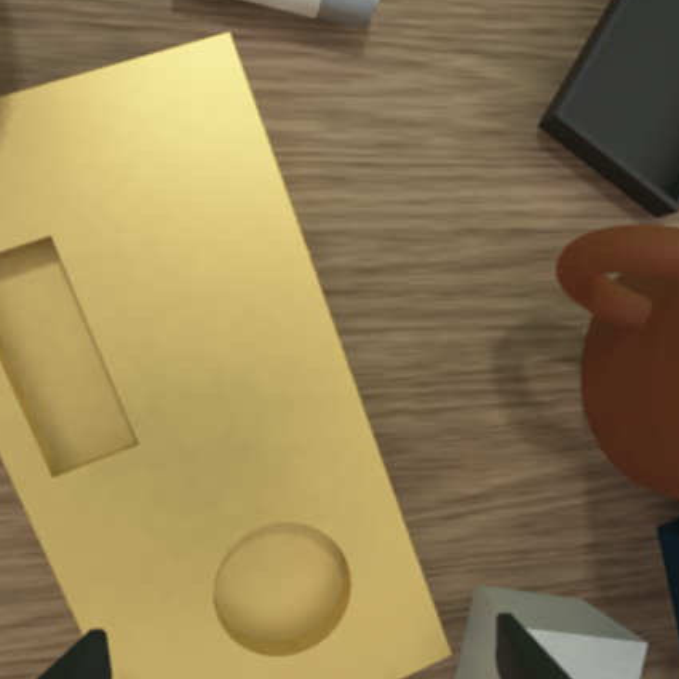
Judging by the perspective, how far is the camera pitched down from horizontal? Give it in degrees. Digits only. 78
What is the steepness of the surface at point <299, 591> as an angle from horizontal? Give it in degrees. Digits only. 0
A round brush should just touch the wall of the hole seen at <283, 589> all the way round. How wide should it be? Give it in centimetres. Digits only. 3.7
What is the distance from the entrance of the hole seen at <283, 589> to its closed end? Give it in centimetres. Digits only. 1.0
